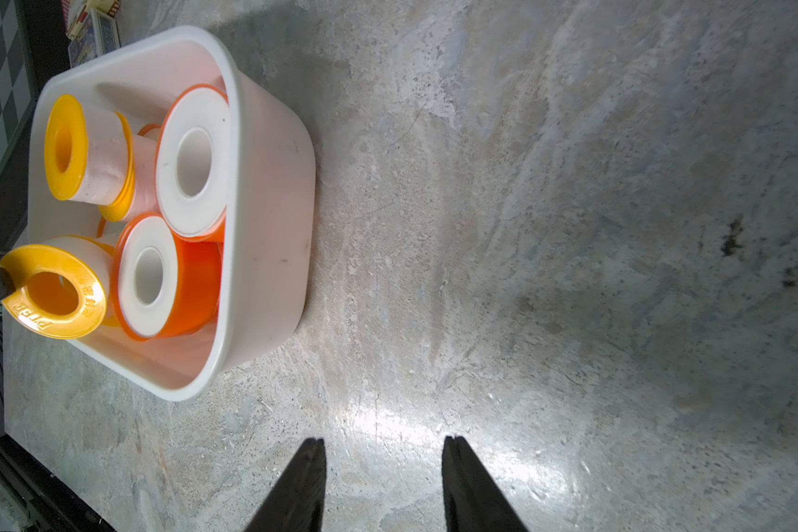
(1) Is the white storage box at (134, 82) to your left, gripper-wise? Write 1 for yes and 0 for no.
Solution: 1
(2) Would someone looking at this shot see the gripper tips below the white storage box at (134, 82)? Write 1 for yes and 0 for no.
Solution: 1.
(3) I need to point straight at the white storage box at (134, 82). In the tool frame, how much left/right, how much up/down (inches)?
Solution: 6 inches to the left, 4 inches up.
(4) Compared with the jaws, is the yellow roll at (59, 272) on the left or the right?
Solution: Left.
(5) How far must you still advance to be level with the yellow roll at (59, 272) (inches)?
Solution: 5 inches.
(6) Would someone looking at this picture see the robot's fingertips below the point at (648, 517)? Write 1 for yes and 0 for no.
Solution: 0.
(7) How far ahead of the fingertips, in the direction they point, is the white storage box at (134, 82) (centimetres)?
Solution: 15 centimetres.
